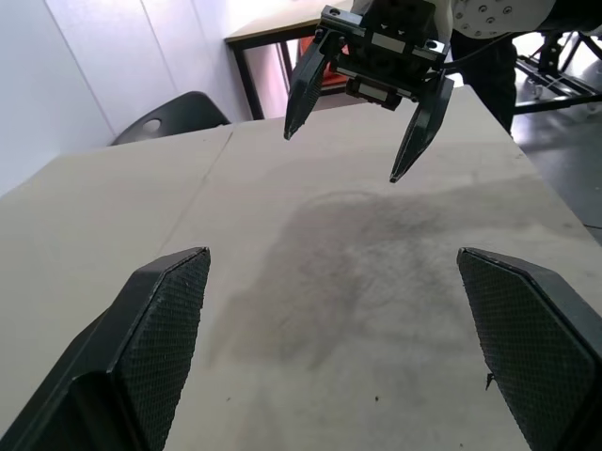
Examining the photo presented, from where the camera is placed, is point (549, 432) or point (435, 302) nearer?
point (549, 432)

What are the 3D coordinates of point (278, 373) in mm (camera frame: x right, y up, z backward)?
(-16, -95, -240)

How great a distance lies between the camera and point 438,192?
362 millimetres

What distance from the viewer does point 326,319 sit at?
266 millimetres

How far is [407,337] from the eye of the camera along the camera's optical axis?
0.239 meters

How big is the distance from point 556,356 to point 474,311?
33 mm

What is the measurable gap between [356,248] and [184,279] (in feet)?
0.811

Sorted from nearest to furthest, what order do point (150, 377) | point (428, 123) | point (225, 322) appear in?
point (150, 377) → point (428, 123) → point (225, 322)

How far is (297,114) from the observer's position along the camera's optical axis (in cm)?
24.1

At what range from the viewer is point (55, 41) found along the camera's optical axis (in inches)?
29.54

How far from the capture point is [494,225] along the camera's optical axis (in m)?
0.308

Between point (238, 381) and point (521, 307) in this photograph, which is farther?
point (238, 381)

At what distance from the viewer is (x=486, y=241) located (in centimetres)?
29.3

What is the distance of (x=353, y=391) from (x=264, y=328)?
8.3cm

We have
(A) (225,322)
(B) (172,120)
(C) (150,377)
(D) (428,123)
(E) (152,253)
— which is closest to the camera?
(C) (150,377)

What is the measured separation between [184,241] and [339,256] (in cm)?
16.8

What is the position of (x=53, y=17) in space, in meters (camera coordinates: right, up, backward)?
(-0.510, 0.430, -0.746)

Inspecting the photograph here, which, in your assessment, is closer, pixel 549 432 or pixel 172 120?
pixel 549 432

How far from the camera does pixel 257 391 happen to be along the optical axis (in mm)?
232

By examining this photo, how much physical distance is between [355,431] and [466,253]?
0.464ft

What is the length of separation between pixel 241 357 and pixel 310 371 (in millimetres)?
51

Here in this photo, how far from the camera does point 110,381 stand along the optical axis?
0.057 m

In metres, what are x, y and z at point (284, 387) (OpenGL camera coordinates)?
(-0.012, -0.100, -0.231)
